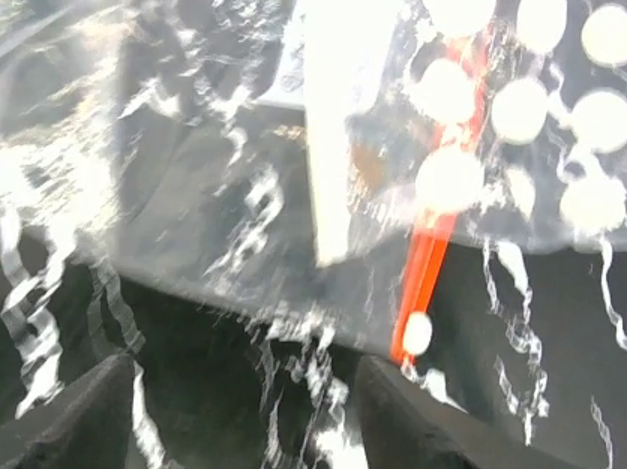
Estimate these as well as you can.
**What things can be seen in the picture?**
Clear plastic with white dots, an orange-red strip, a pale strip, a dark surface with white streaks, and two dark gripper fingers.

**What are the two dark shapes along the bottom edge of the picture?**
The gripper's fingers

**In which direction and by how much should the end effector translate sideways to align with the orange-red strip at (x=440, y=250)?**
Should be 9.3 centimeters right.

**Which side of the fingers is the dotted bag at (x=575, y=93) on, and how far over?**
Approximately 16.2 centimeters right.

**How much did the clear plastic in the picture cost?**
The photo doesn't show a price, so I can't tell.

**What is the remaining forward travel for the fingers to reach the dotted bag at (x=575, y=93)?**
17.7 centimeters ahead.

